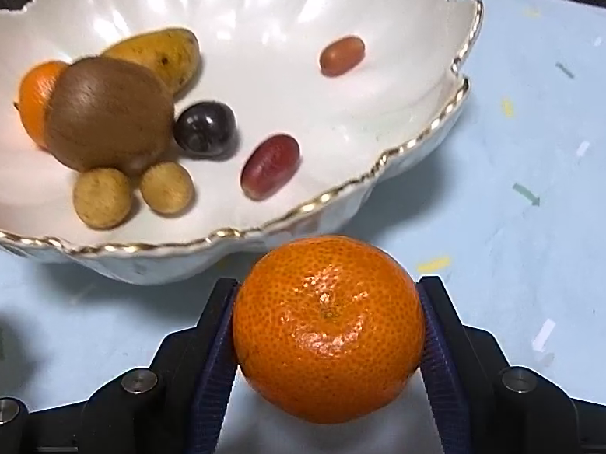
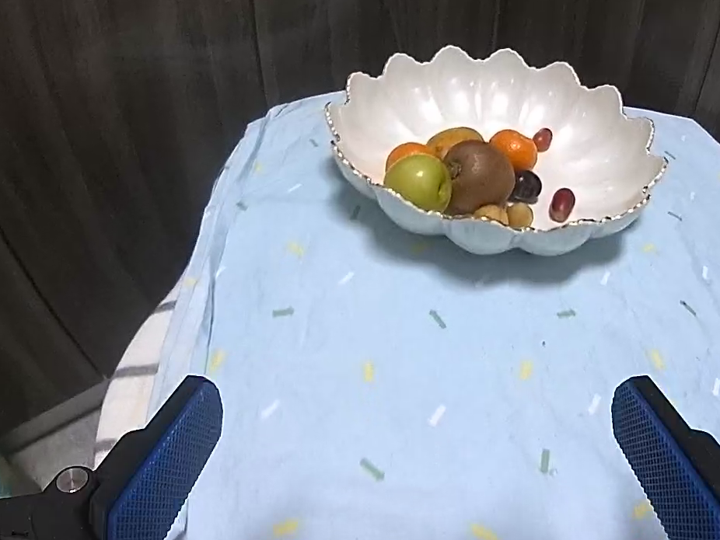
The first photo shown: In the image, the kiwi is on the left.
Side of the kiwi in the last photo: right.
